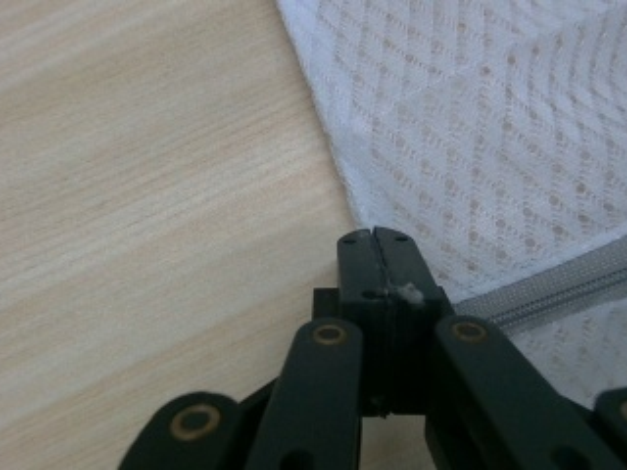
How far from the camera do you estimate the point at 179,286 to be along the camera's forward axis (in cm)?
11.5

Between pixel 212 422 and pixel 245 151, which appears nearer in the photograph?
pixel 212 422

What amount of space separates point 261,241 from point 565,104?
96 millimetres

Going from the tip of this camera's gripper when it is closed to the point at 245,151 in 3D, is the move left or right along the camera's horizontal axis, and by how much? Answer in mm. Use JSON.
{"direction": "left", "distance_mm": 35}

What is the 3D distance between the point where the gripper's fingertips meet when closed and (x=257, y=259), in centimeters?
3.1

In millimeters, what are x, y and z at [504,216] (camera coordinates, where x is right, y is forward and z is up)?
(53, 115, 5)

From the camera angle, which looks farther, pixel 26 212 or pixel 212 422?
pixel 26 212

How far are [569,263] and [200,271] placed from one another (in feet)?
0.309

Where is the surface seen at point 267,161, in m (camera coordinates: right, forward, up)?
(-0.012, 0.118, 0.020)

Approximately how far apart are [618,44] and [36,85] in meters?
0.169

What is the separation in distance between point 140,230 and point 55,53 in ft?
0.186

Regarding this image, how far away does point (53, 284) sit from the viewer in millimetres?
116

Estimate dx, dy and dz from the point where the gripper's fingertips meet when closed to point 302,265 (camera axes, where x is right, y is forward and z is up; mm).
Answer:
(-19, 2, -1)

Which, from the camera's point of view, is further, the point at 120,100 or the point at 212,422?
the point at 120,100

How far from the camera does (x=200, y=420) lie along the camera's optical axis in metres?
0.055

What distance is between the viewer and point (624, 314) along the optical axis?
0.328 ft

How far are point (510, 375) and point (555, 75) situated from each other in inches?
4.07

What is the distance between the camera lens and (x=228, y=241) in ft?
0.381

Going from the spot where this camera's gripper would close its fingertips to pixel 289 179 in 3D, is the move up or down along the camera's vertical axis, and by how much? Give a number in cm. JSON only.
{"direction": "up", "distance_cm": 2.3}

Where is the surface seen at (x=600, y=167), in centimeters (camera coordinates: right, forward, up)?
(8.3, 11.7, 2.0)

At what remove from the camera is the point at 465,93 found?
119 millimetres

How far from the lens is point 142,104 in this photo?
0.121 meters

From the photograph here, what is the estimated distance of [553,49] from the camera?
0.395 ft

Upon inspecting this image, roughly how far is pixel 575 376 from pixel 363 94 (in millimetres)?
91

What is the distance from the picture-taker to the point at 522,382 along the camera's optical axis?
0.174 ft
